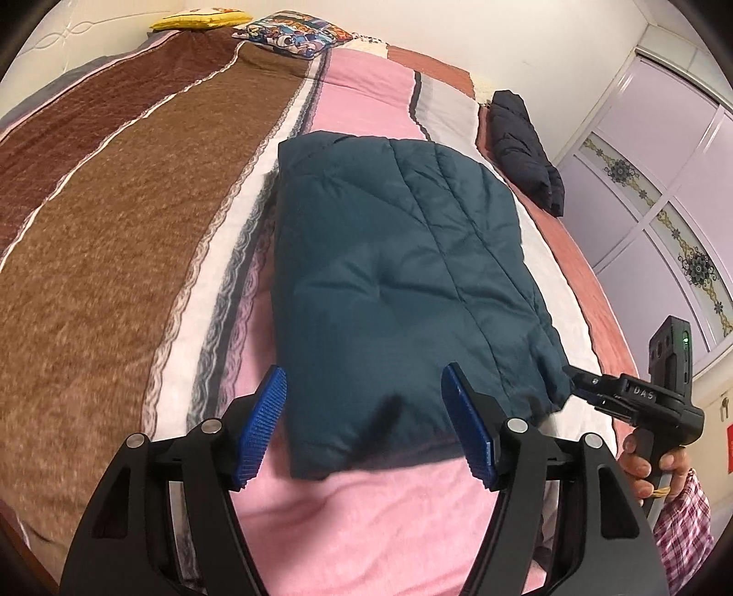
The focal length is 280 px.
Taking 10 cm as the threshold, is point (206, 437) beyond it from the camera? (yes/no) no
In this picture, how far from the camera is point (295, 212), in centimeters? around 21.2 cm
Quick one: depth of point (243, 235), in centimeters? around 27.2 cm
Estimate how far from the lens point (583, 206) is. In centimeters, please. around 127.5 cm
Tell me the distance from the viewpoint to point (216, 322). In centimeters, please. around 21.7 cm
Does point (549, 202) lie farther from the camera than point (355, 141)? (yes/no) yes
